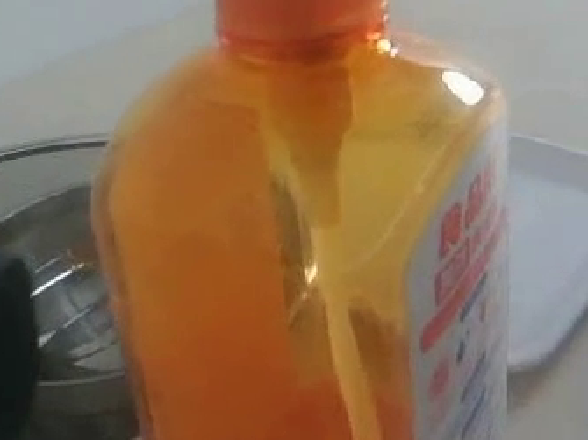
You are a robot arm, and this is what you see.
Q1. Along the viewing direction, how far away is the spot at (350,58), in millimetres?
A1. approx. 164 millimetres

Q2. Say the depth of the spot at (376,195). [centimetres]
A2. approx. 16.1 centimetres

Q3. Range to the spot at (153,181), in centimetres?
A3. approx. 16.9 centimetres

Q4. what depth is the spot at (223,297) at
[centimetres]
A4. approx. 16.9 centimetres

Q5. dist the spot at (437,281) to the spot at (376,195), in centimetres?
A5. approx. 2.2 centimetres

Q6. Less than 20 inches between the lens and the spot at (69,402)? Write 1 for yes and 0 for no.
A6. 1

